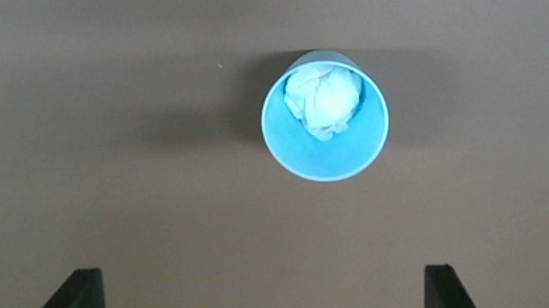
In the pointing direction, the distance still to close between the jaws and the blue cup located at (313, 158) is 199 mm.
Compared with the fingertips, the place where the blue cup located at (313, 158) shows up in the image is higher.
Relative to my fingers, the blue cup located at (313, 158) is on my right.
